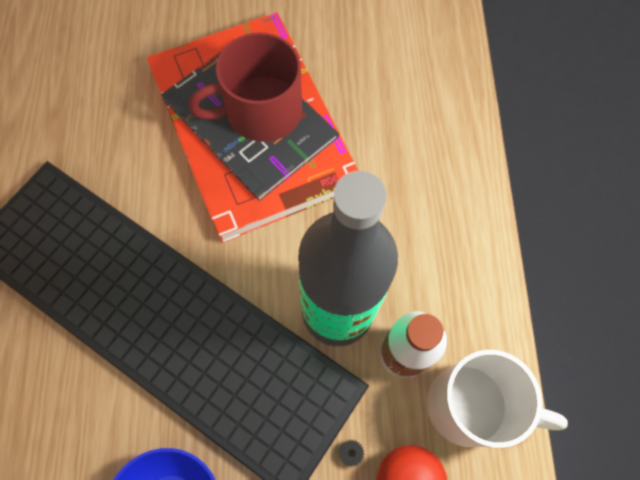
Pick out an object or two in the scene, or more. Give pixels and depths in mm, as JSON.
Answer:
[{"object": "mug", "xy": [256, 79], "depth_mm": 669}, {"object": "gear", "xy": [357, 455], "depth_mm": 557}]

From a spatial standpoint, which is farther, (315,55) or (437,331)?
(315,55)

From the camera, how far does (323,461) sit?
0.567 meters

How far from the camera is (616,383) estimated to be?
4.382 feet

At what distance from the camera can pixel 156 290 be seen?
0.607m

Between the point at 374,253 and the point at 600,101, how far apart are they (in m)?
1.447

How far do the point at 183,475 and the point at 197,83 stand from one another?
420mm

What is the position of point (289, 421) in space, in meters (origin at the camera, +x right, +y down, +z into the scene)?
(-0.030, 0.176, 0.565)

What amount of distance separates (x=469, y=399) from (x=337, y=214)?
33.1 centimetres

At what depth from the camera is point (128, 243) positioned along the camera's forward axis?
0.624 m

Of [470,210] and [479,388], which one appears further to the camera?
[470,210]

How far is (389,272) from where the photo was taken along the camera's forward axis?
1.398 ft

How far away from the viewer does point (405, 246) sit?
0.642m

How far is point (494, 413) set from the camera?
0.580 m

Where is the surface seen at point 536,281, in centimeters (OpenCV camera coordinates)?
(52.5, 10.1, 141.4)

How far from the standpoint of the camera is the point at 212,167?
646 millimetres

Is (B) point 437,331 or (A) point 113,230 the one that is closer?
(B) point 437,331

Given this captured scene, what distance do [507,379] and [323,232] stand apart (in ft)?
0.889
